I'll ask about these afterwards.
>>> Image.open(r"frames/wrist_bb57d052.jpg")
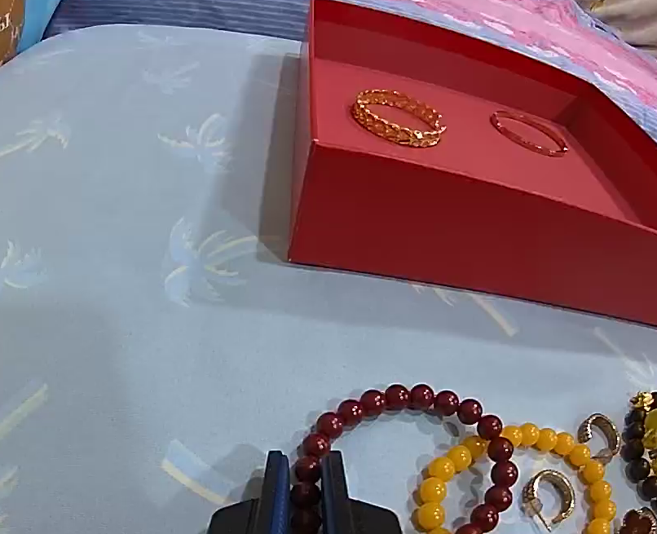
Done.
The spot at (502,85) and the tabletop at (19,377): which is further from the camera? the spot at (502,85)
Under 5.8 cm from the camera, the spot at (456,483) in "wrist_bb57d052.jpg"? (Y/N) N
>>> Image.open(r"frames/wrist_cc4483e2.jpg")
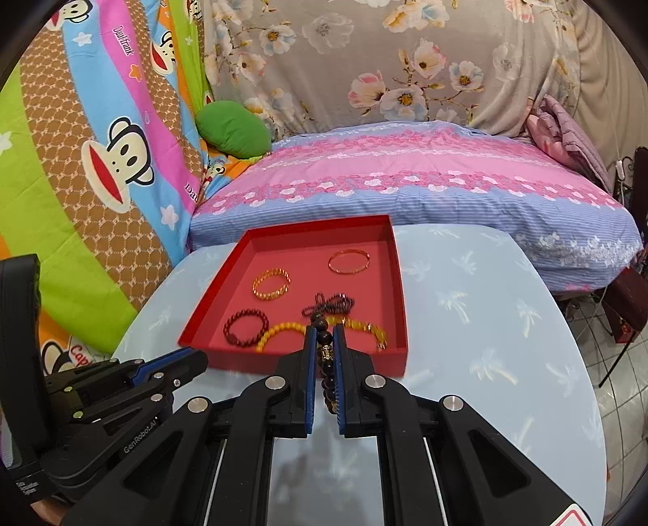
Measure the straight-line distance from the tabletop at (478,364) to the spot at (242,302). approx. 30.8 cm
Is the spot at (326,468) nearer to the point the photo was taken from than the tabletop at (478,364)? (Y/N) Y
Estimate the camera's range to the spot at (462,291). approx. 28.0 cm
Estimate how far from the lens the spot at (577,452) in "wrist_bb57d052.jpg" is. approx. 14.0 cm
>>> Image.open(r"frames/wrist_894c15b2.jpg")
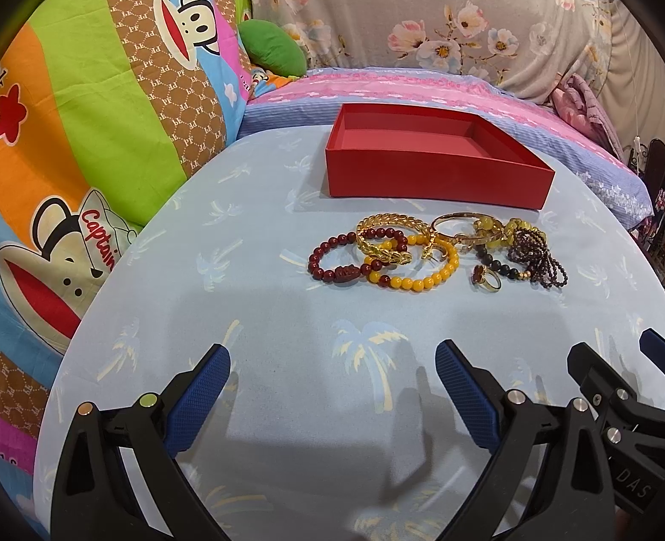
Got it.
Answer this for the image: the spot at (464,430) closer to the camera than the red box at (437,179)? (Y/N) Y
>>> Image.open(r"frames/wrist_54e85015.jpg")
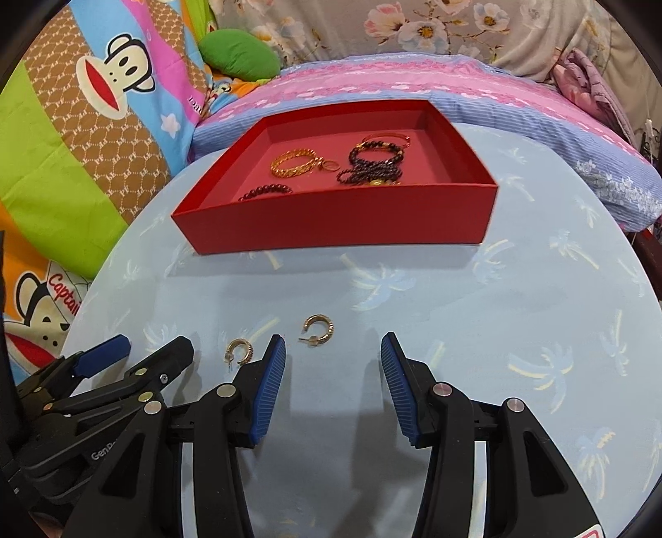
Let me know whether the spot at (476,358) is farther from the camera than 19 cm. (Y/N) N
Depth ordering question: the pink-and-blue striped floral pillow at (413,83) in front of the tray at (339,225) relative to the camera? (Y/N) N
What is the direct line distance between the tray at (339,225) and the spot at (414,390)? approx. 11.7 cm
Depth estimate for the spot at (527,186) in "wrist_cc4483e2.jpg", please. approx. 42.1 cm
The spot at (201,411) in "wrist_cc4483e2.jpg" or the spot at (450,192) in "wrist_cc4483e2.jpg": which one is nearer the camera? the spot at (201,411) in "wrist_cc4483e2.jpg"
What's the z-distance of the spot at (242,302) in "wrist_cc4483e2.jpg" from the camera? approx. 34.5 cm
